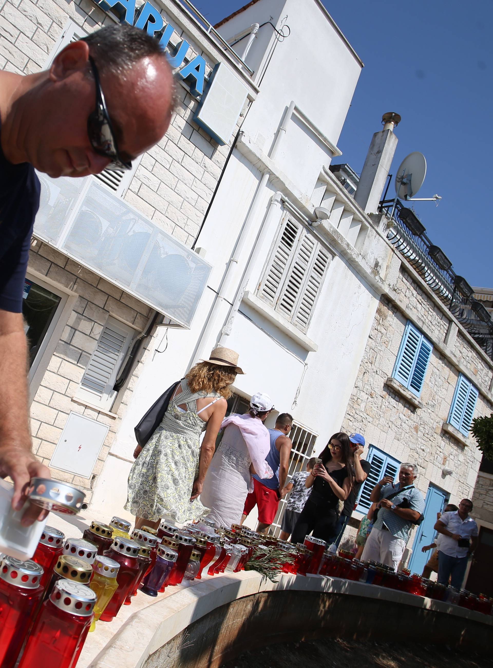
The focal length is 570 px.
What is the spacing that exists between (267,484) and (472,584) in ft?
48.2

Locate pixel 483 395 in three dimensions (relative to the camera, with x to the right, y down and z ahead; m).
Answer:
(6.96, 1.80, 16.66)

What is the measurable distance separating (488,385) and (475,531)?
9.55m

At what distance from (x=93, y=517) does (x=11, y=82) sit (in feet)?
17.2

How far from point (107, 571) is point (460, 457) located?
15.3m

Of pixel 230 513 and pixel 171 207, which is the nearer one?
pixel 230 513

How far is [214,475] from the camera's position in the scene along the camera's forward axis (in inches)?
192

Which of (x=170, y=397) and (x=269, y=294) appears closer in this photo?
(x=170, y=397)

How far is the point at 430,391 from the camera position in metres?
14.0

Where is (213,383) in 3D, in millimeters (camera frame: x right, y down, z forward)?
(-249, 372, 4238)

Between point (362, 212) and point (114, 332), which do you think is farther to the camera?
point (362, 212)

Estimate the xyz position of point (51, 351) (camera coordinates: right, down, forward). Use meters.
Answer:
(-2.34, 0.21, 6.80)

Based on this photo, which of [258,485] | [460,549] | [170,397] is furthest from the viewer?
[460,549]

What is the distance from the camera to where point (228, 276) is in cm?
869

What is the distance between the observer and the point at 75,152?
1275 millimetres

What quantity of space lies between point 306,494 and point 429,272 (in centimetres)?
877

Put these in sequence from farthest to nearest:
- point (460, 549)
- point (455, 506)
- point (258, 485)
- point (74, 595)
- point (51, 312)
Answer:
1. point (455, 506)
2. point (460, 549)
3. point (51, 312)
4. point (258, 485)
5. point (74, 595)

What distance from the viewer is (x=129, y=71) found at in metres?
1.27

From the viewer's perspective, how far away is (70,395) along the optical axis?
6953 millimetres

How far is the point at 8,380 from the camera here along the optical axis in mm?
1447

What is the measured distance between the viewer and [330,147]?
10516 mm

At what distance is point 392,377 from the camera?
40.6 ft

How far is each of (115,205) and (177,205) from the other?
1277mm
